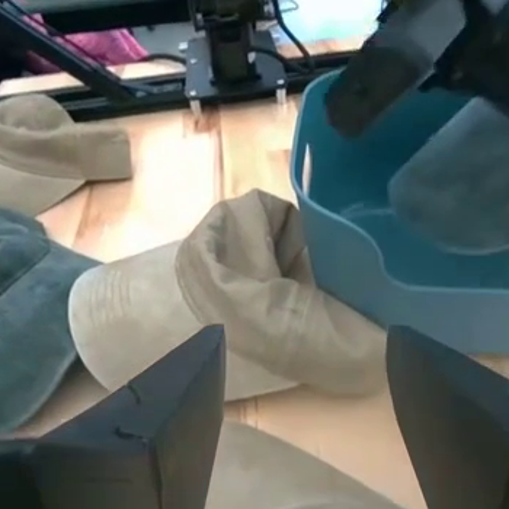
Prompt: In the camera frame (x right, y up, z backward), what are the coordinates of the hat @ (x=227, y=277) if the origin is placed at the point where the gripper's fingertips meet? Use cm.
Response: (-3.4, 1.1, -16.2)

